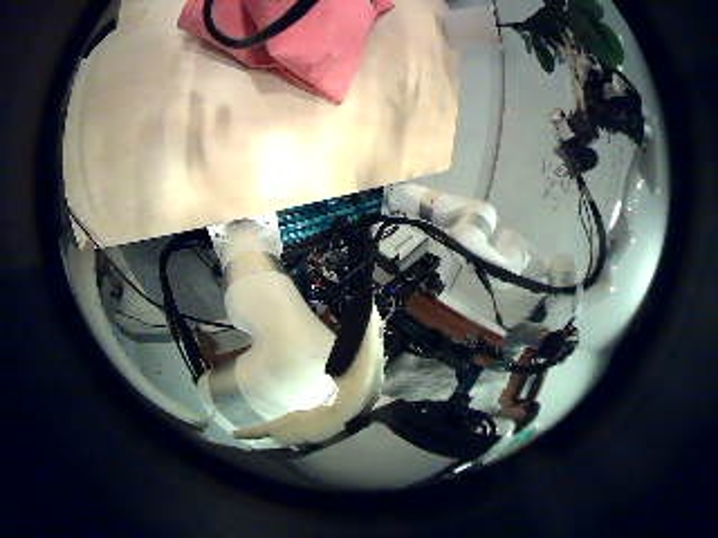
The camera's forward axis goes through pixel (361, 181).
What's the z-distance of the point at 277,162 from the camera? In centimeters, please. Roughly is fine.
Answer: 26
